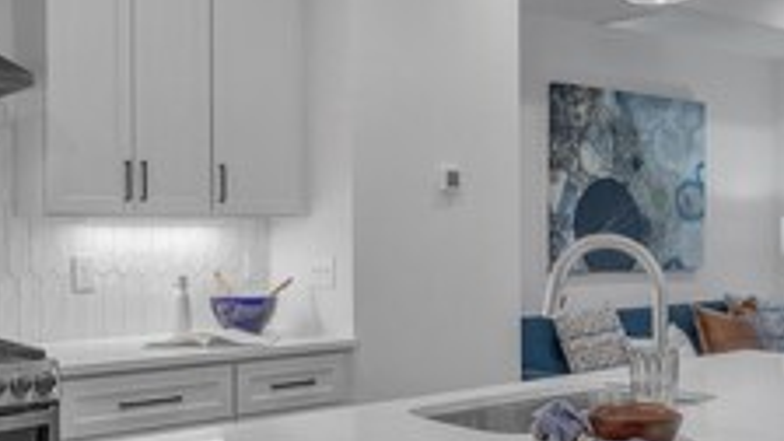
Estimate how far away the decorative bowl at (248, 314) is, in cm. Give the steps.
Endpoints: (210, 305), (278, 303)
Physical size ≈ 26.3 cm
Size in pixels = √((278 - 210)² + (305 - 303)²) = 68 px
Focal length ≈ 1030 px
Distance = focal length × physical size / size in pixels = 1030 × 26.3 / 68 = 398.4 cm
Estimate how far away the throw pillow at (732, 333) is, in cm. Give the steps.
Endpoints: (697, 328), (758, 328)
Physical size ≈ 35.1 cm
Size in pixels = 758 - 697 = 61 px
Distance = focal length × physical size / size in pixels = 1030 × 35.1 / 61 = 592.7 cm
